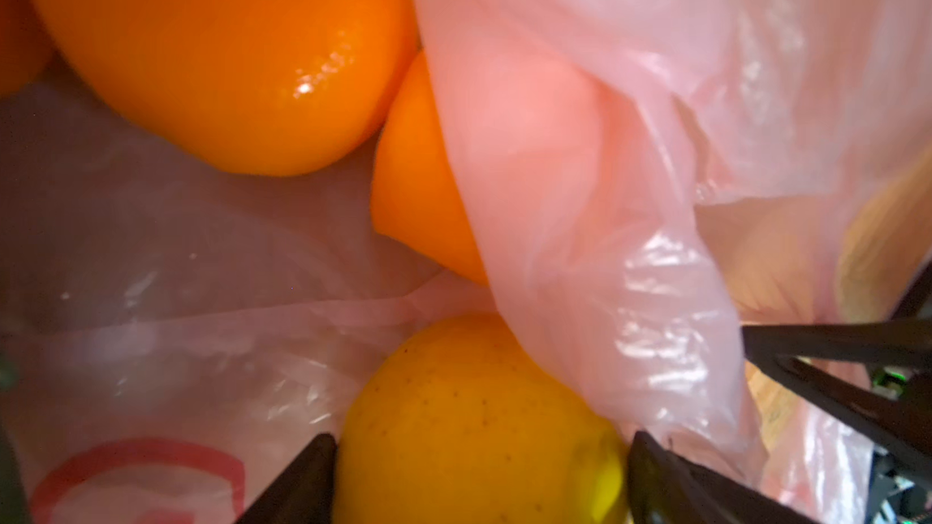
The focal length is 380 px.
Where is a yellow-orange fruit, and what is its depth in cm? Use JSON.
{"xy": [475, 473], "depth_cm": 7.4}
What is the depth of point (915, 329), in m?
0.103
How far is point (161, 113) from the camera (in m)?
0.075
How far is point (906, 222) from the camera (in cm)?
23.5
